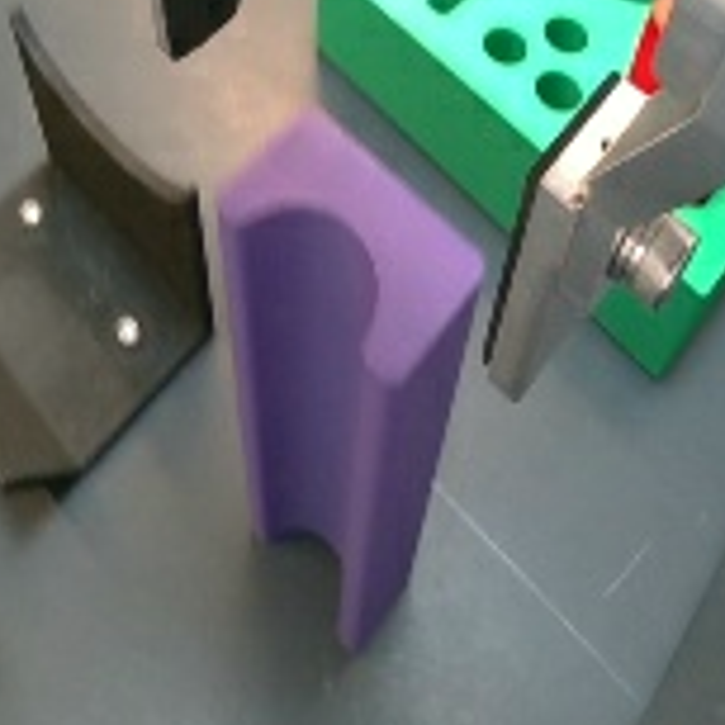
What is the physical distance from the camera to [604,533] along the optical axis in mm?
313

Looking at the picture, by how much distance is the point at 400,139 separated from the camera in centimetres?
39.6

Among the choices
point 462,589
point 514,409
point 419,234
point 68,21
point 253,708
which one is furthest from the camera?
point 68,21

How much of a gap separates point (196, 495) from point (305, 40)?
22.1 centimetres

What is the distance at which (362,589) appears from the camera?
9.52 inches

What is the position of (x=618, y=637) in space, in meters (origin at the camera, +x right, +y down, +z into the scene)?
(0.098, 0.079, 0.296)

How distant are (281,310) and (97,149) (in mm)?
155

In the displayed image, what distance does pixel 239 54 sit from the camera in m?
0.416

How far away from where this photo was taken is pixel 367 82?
0.401 meters

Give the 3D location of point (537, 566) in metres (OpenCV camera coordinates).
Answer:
(0.070, 0.061, 0.306)

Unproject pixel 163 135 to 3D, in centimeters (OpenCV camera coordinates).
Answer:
(-10.7, -9.2, 38.8)

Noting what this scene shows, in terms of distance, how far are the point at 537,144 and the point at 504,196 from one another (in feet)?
0.113

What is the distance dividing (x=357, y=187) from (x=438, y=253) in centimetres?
2.4

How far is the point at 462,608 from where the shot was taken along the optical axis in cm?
29.6

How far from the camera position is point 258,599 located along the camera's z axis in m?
0.292

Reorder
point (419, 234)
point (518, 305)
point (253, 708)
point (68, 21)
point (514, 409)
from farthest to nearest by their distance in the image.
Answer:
point (68, 21), point (514, 409), point (253, 708), point (419, 234), point (518, 305)

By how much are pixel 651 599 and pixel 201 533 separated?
0.180m

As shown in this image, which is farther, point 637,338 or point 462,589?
point 637,338

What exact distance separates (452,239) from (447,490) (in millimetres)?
154

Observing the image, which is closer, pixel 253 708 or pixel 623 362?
pixel 253 708

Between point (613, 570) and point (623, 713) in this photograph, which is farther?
point (613, 570)

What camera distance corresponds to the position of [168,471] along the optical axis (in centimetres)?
31.1

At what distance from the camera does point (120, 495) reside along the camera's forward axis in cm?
30.5
